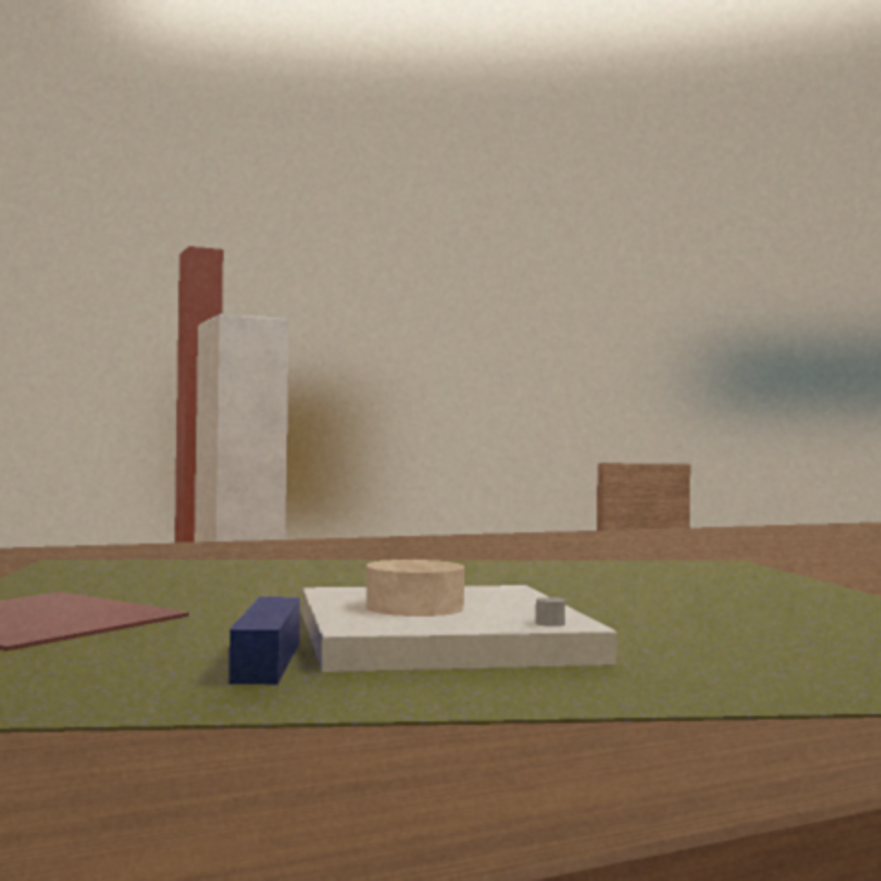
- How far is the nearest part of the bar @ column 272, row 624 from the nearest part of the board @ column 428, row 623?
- about 6 millimetres
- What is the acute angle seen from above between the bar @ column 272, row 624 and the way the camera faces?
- about 2°
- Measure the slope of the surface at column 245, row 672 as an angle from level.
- about 90°
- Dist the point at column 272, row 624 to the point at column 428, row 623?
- about 75 millimetres
